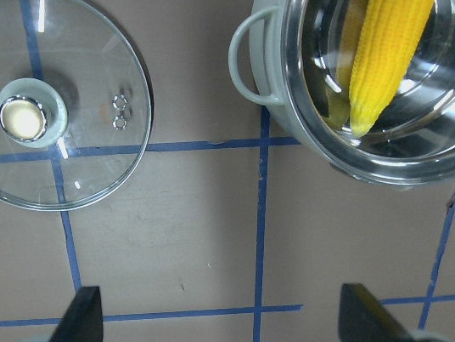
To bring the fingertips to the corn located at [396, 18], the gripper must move 15.7 cm right, 15.0 cm up and 21.2 cm forward.
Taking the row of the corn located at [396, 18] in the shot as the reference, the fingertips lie below it.
